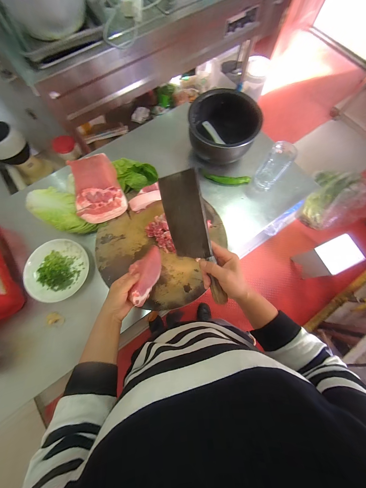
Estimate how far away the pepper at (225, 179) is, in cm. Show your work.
Edges: (201, 174), (250, 180)
True size ≈ 17.2 cm
Size in pixels = √((250 − 201)² + (180 − 174)²) = 49 px
Focal length ≈ 180 px
Depth = focal length × true size ÷ size in pixels = 180 × 17.2 ÷ 49 = 63.2 cm
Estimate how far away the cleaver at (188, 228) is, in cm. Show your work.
Edges: (185, 169), (218, 304)
True size ≈ 28.2 cm
Size in pixels = √((218 − 185)² + (304 − 169)²) = 139 px
Depth = focal length × true size ÷ size in pixels = 180 × 28.2 ÷ 139 = 36.5 cm
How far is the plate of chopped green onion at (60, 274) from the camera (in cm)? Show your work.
Edges: (23, 270), (89, 270)
True size ≈ 19.8 cm
Size in pixels = 89 − 23 = 66 px
Depth = focal length × true size ÷ size in pixels = 180 × 19.8 ÷ 66 = 54.0 cm
